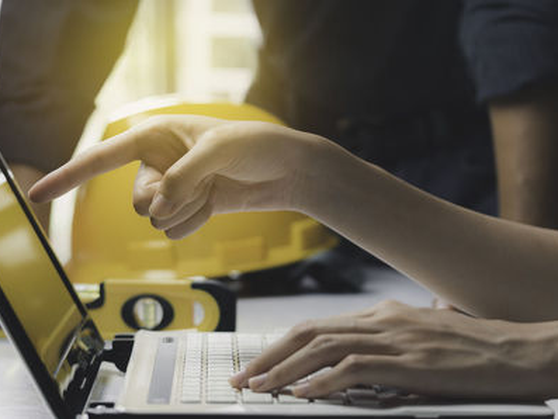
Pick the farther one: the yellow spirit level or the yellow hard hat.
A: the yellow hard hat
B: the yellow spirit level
A: the yellow hard hat
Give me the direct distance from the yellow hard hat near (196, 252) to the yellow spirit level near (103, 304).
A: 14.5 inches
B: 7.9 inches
B: 7.9 inches
